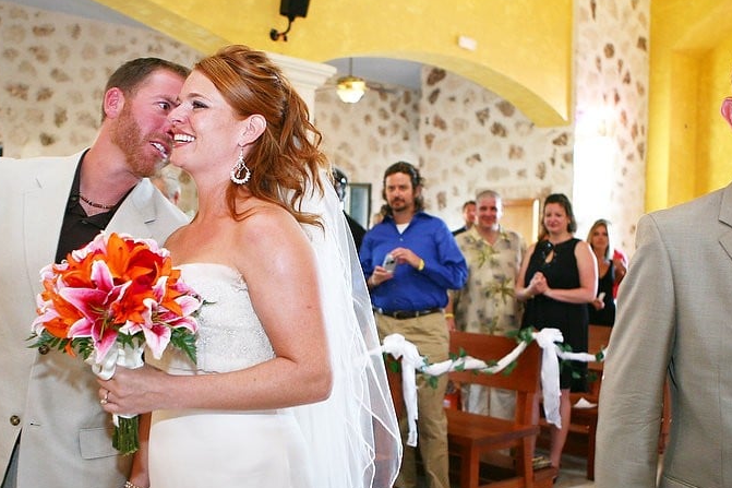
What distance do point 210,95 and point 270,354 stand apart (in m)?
0.57

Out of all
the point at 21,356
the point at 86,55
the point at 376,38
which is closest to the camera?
the point at 21,356

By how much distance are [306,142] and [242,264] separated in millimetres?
376

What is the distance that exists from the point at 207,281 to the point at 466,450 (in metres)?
3.29

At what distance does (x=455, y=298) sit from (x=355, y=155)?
673cm

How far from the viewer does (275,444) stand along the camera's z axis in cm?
169

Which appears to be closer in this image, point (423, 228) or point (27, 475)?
point (27, 475)

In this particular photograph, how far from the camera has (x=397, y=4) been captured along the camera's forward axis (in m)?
7.11

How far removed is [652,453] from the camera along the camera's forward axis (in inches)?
63.9

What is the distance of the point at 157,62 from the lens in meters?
2.12

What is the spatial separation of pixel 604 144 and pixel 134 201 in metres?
8.05

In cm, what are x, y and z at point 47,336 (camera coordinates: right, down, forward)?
(-63, 18, 165)

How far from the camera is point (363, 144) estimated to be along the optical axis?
43.4ft

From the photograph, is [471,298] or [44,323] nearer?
[44,323]

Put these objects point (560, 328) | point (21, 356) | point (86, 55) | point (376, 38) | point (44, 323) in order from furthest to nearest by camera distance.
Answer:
1. point (86, 55)
2. point (376, 38)
3. point (560, 328)
4. point (21, 356)
5. point (44, 323)

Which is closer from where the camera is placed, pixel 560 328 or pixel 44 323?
pixel 44 323

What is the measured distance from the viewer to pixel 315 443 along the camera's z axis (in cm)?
196

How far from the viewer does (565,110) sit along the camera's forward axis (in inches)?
356

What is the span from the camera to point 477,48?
312 inches

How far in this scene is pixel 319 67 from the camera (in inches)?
253

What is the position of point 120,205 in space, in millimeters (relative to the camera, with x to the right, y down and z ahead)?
(-617, -95, 2101)

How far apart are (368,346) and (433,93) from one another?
30.0 ft

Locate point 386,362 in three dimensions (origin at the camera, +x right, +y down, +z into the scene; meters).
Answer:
(0.11, 0.63, 4.43)
